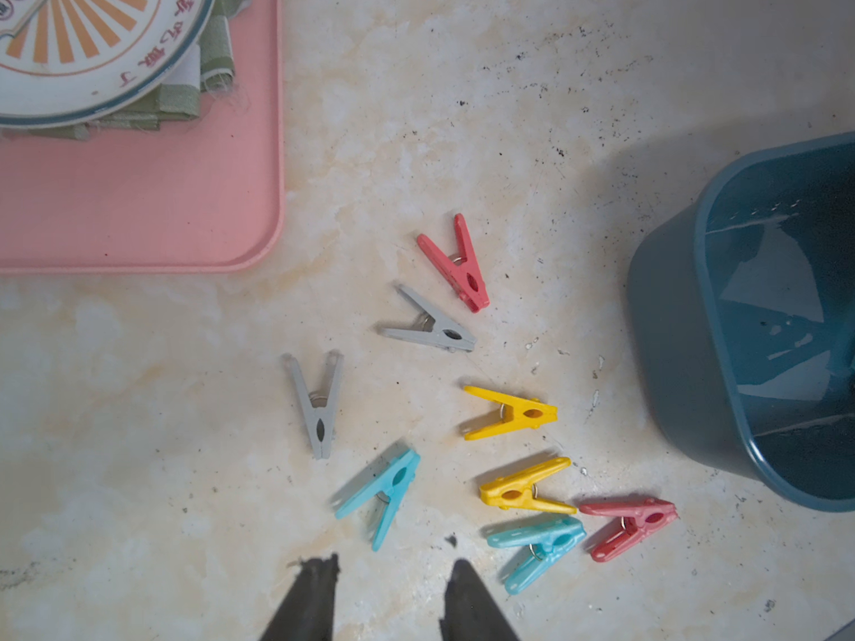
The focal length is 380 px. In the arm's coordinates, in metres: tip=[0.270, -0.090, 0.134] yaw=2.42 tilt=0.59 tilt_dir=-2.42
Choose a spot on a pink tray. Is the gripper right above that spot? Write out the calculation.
Pink tray: at (70, 204)
Going straight down, the gripper lands at: (359, 474)
Gap right in the picture ~ -0.166 m
Gap up in the picture ~ 0.146 m
Picture right, in the arm's axes = (cos(yaw), sin(yaw)) = (cos(2.42), sin(2.42)) = (-0.751, 0.661)
Picture up, in the arm's axes = (-sin(yaw), cos(yaw)) = (-0.661, -0.751)
Move = gap right * picture right + gap up * picture up = -0.166 * (-0.751, 0.661) + 0.146 * (-0.661, -0.751) = (0.028, -0.219) m
Goal = tip + move = (0.270, -0.090) + (0.028, -0.219) = (0.298, -0.309) m
Length of the move = sqrt(0.028**2 + (-0.219)**2) = 0.221 m
Lined up (within 0.02 m)? 0.221 >= 0.02, so no
